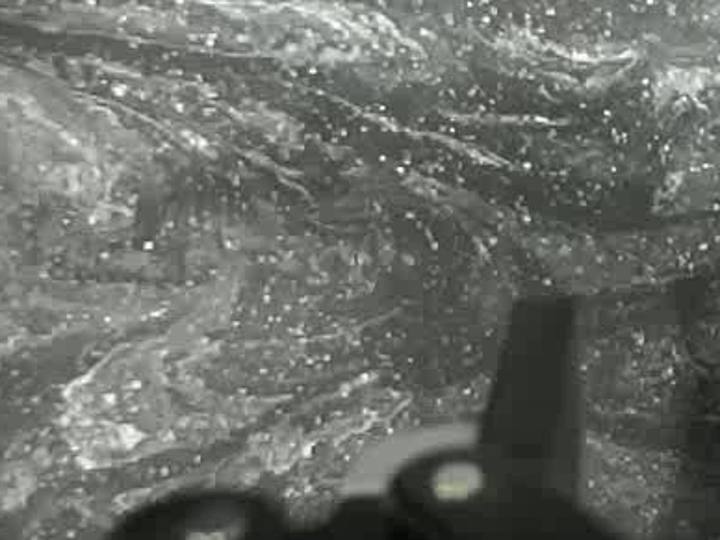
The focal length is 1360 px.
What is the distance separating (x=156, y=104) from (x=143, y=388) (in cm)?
9.4

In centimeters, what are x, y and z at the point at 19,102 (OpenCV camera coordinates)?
(-9.8, -5.0, 43.9)

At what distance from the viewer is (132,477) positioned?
0.479 metres

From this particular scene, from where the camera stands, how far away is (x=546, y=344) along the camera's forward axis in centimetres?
14.2

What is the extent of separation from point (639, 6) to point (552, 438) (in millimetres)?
312

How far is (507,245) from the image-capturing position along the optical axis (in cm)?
44.4

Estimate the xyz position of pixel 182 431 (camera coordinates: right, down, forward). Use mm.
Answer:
(-55, 52, 472)

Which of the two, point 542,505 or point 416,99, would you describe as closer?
point 542,505

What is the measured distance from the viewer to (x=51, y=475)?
1.573 ft

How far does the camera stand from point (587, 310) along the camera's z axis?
0.450 m

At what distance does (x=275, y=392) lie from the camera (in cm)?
46.6

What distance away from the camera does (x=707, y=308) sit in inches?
17.61

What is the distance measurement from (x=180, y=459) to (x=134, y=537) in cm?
36.5

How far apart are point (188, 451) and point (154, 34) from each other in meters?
0.137

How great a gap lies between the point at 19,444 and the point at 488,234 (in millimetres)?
163

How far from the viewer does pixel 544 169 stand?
1.428 feet

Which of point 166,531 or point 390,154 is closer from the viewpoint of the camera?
point 166,531

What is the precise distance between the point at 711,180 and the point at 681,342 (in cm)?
5.8

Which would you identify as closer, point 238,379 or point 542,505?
point 542,505

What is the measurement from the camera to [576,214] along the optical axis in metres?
0.440

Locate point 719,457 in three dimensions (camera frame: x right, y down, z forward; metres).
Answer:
(0.124, 0.066, 0.466)
